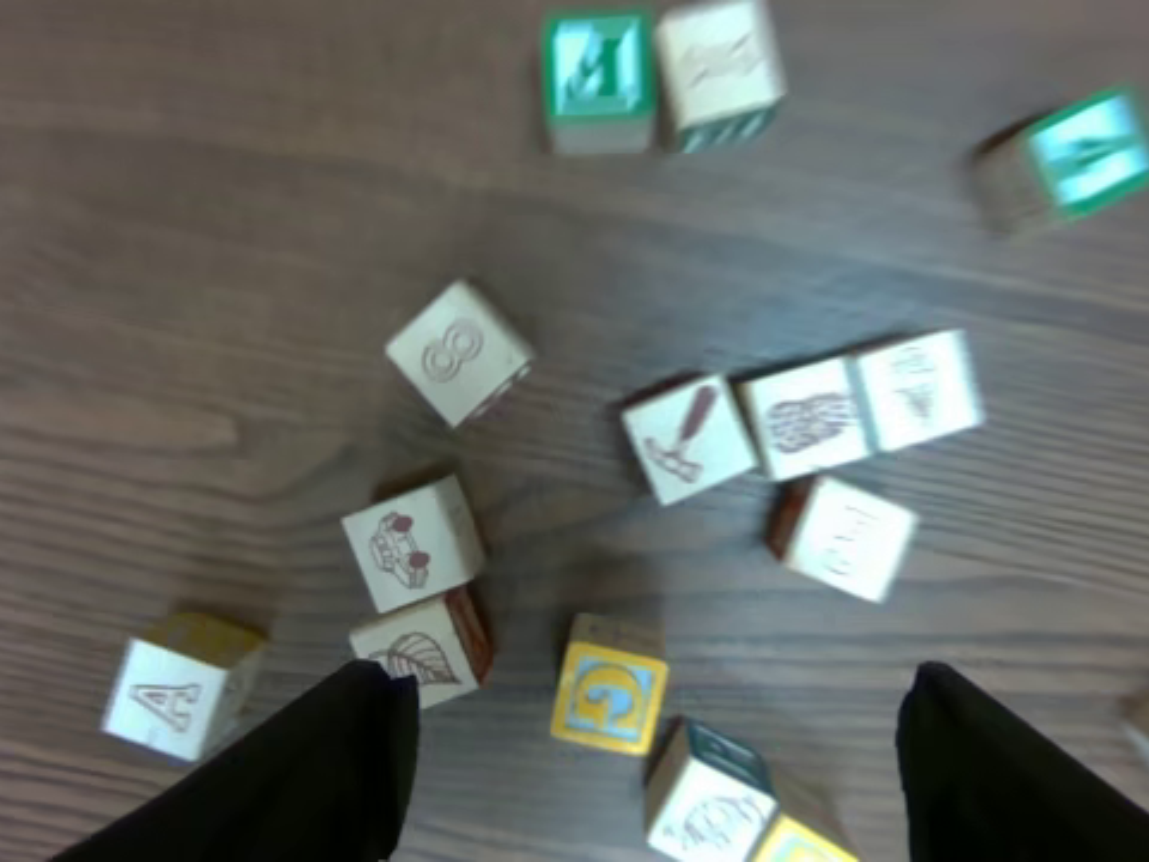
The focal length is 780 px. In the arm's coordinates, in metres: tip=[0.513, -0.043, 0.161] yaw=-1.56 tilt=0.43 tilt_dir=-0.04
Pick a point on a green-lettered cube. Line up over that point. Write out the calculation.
Green-lettered cube: at (1075, 159)
Spot straight below the gripper: (613, 519)
Gap right in the image ≈ 0.131 m
Gap up in the image ≈ 0.111 m
Image right, in the arm's axes = (cos(yaw), sin(yaw)) = (cos(-1.56), sin(-1.56)) = (0.011, -1.000)
Image up, in the arm's axes = (-sin(yaw), cos(yaw)) = (1.000, 0.011)
Move = gap right × image right + gap up × image up = 0.131 × (0.011, -1.000) + 0.111 × (1.000, 0.011) = (0.112, -0.130) m
Goal = tip + move = (0.513, -0.043) + (0.112, -0.130) = (0.625, -0.173) m
Distance to move = √(0.112² + (-0.130)²) = 0.172 m
Lined up before moving (within 0.02 m)? 0.172 ≥ 0.02, so no
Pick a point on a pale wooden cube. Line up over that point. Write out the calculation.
Pale wooden cube: at (460, 350)
Spot straight below the gripper: (613, 519)
Gap right in the image ≈ -0.044 m
Gap up in the image ≈ 0.053 m
Image right, in the arm's axes = (cos(yaw), sin(yaw)) = (cos(-1.56), sin(-1.56)) = (0.011, -1.000)
Image up, in the arm's axes = (-sin(yaw), cos(yaw)) = (1.000, 0.011)
Move = gap right × image right + gap up × image up = -0.044 × (0.011, -1.000) + 0.053 × (1.000, 0.011) = (0.053, 0.045) m
Goal = tip + move = (0.513, -0.043) + (0.053, 0.045) = (0.566, 0.002) m
Distance to move = √(0.053² + 0.045²) = 0.070 m
Lined up before moving (within 0.02 m)? 0.070 ≥ 0.02, so no
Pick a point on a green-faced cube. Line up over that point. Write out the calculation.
Green-faced cube: at (597, 61)
Spot straight below the gripper: (613, 519)
Gap right in the image ≈ -0.006 m
Gap up in the image ≈ 0.135 m
Image right, in the arm's axes = (cos(yaw), sin(yaw)) = (cos(-1.56), sin(-1.56)) = (0.011, -1.000)
Image up, in the arm's axes = (-sin(yaw), cos(yaw)) = (1.000, 0.011)
Move = gap right × image right + gap up × image up = -0.006 × (0.011, -1.000) + 0.135 × (1.000, 0.011) = (0.135, 0.007) m
Goal = tip + move = (0.513, -0.043) + (0.135, 0.007) = (0.648, -0.036) m
Distance to move = √(0.135² + 0.007²) = 0.135 m
Lined up before moving (within 0.02 m)? 0.135 ≥ 0.02, so no
